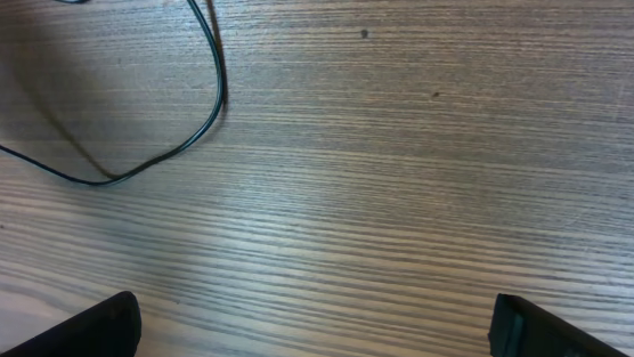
Which lies at a shorter distance from the camera: pixel (129, 237) or pixel (473, 278)? Format: JSON
Answer: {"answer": "pixel (473, 278)"}
How far off is pixel (177, 176) from whoever took this picture in millimetres? A rough figure will do. Format: JSON
Answer: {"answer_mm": 245}
depth of pixel (425, 214)
(in millimetres) A rough figure will do. Format: JSON
Answer: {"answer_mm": 208}
How far does the camera sit from pixel (50, 225) in millimetres? A rough figure will do. Format: JSON
Answer: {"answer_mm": 302}
Find the distance between pixel (184, 116) and the camera. (in millimetres) A rough figure will do. Format: JSON
Answer: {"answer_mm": 225}
Range to pixel (538, 319) in millimetres? A rough figure will do. Format: JSON
Answer: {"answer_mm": 78}
how far is it pixel (177, 176) to pixel (473, 278)
(in millimetres) A rough figure will do. Format: JSON
Answer: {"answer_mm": 197}
How far is pixel (425, 214) located from pixel (184, 116) in millimetres? A rough figure will do. Format: JSON
Answer: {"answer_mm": 155}
